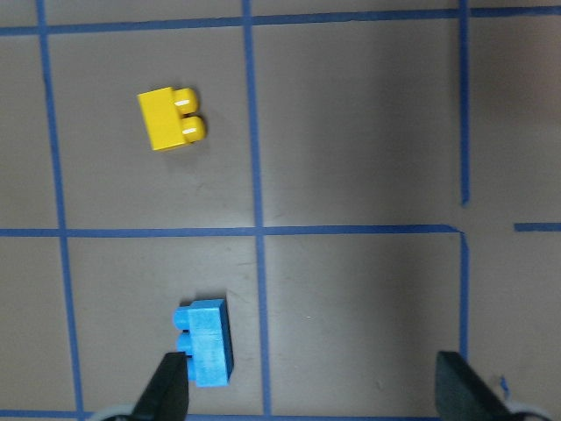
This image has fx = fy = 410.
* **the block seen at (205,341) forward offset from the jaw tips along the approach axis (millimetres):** 294
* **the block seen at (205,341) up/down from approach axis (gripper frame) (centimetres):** down: 12.5
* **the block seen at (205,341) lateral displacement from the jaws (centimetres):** left: 10.3
